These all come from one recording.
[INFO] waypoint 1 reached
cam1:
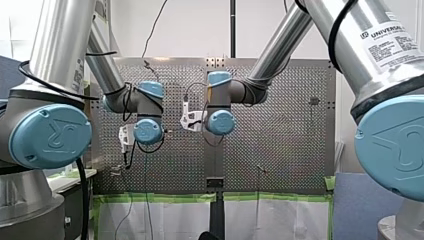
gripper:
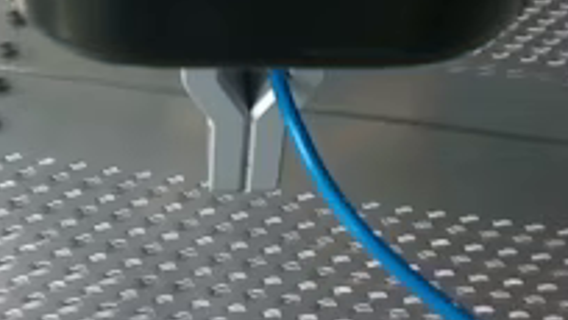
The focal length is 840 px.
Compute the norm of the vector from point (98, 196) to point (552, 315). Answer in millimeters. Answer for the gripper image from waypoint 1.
269 millimeters
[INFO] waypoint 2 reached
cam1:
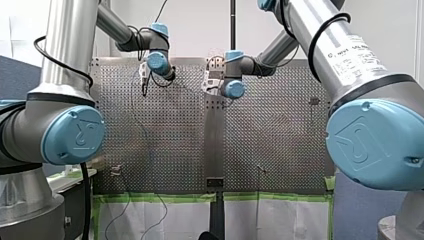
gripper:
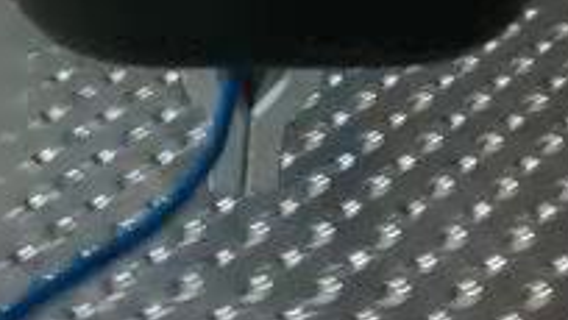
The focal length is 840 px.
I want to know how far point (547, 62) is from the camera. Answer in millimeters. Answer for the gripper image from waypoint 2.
328 millimeters
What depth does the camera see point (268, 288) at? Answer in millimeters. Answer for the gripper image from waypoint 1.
482 millimeters
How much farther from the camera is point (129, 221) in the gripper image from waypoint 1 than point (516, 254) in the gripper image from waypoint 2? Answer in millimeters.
223 millimeters
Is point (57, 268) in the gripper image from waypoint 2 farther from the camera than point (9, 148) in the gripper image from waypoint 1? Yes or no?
No
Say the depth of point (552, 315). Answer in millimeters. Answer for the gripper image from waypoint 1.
506 millimeters
